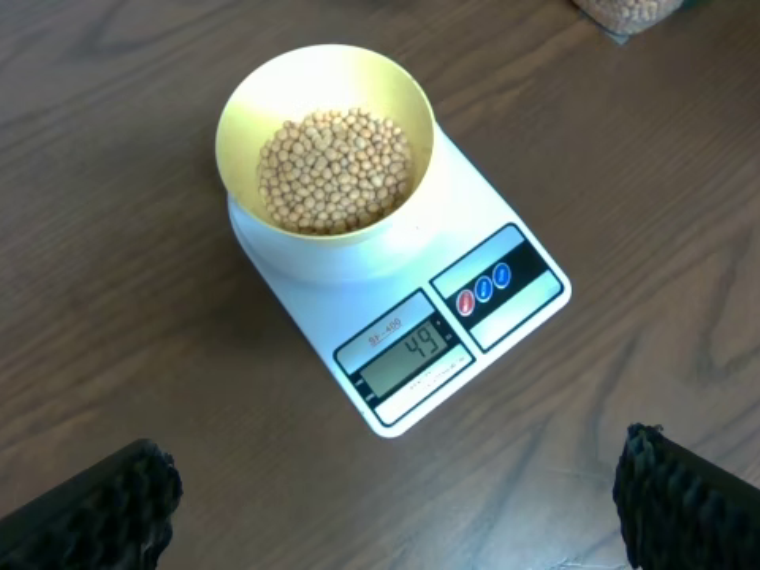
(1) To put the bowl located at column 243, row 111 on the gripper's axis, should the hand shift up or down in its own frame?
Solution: To aim directly at the bowl located at column 243, row 111, the end effector must shift, in its own frame, up.
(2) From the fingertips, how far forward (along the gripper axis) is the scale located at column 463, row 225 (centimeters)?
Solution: 24 centimeters ahead.
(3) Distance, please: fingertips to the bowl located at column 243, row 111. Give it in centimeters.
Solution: Approximately 25 centimeters.
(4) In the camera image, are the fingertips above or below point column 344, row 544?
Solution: The fingertips appear above point column 344, row 544 in the camera image.
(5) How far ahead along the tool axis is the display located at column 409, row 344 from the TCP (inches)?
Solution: 8 inches more.
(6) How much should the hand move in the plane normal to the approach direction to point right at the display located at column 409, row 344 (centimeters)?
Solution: Move the gripper 1 centimeter to the right and 10 centimeters down.
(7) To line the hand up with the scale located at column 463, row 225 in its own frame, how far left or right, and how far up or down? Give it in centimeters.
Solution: To line the gripper up with the scale located at column 463, row 225 in its own frame, it should move 4 centimeters to the right and 4 centimeters down.
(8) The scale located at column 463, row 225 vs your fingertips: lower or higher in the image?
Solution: In the image, the scale located at column 463, row 225 appears higher than the fingertips.
